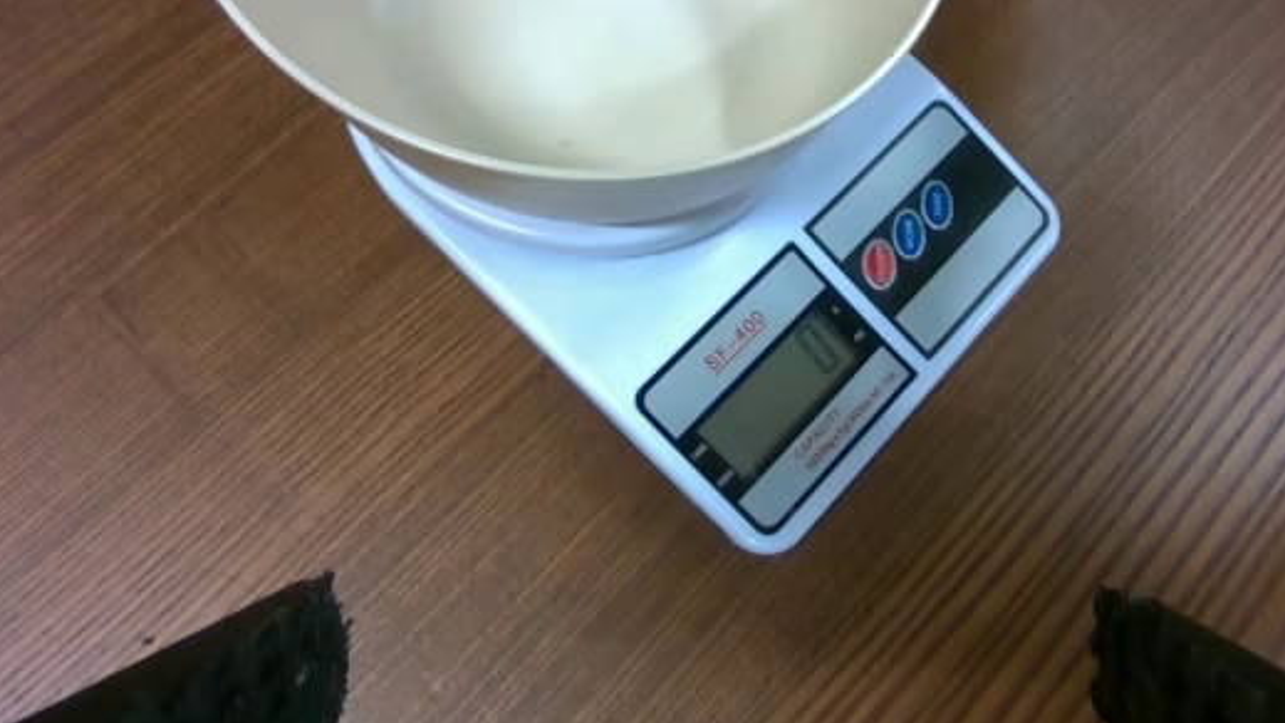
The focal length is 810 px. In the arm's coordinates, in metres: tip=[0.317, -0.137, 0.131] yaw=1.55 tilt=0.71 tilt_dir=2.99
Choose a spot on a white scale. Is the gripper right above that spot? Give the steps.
White scale: pixel (761, 345)
Where the gripper would land: (676, 583)
Error right in the image ~ 0.022 m
Error up in the image ~ 0.067 m
Image right, in the arm's axes = (cos(yaw), sin(yaw)) = (cos(1.55), sin(1.55)) = (0.021, 1.000)
Image up, in the arm's axes = (-sin(yaw), cos(yaw)) = (-1.000, 0.021)
Move = error right * image right + error up * image up = 0.022 * (0.021, 1.000) + 0.067 * (-1.000, 0.021) = (-0.067, 0.023) m
Target = tip + move = (0.317, -0.137) + (-0.067, 0.023) = (0.250, -0.114) m
Length of the move = sqrt((-0.067)**2 + 0.023**2) = 0.071 m
Lined up (within 0.02 m)? 0.071 >= 0.02, so no
